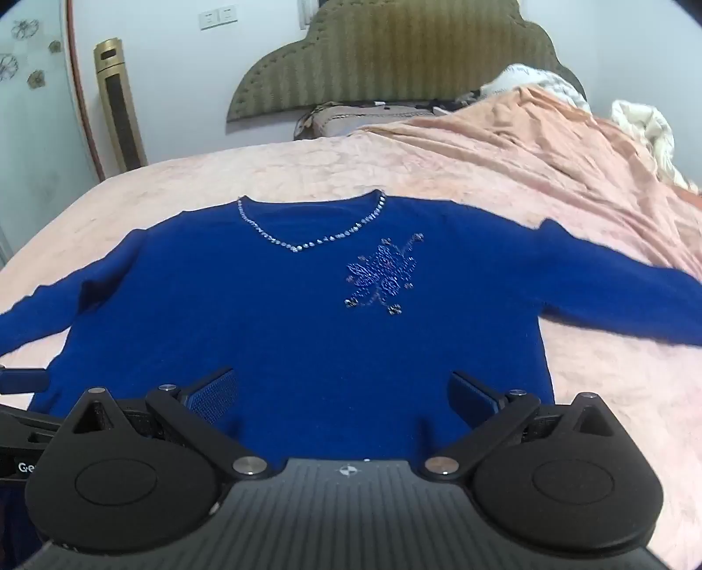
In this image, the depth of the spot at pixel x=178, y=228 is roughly 37.6 centimetres.
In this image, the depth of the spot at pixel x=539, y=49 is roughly 117.2 centimetres.
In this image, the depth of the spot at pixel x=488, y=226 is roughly 32.2 centimetres.
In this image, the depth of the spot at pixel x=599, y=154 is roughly 45.2 centimetres.
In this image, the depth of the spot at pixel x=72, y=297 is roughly 26.9 centimetres.
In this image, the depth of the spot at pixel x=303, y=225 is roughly 35.3 centimetres.
